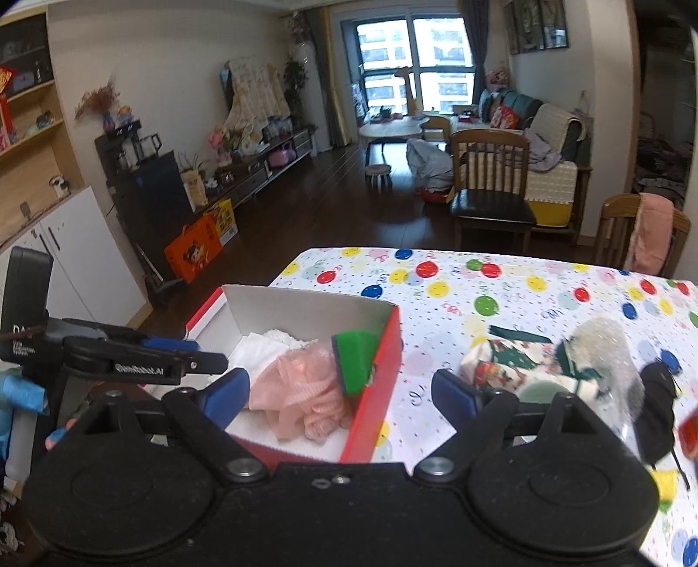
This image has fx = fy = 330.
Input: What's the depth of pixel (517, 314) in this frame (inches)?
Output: 18.6 in
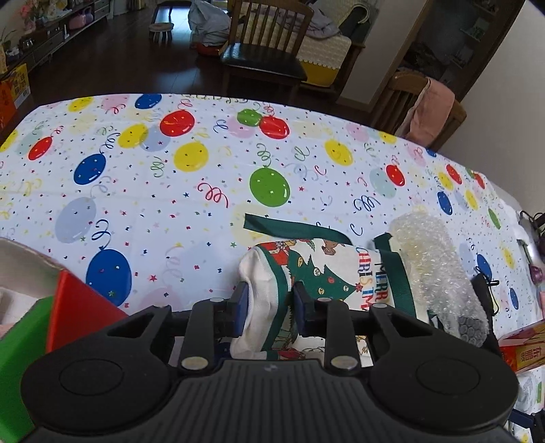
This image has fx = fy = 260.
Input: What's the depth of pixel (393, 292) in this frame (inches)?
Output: 7.0 in
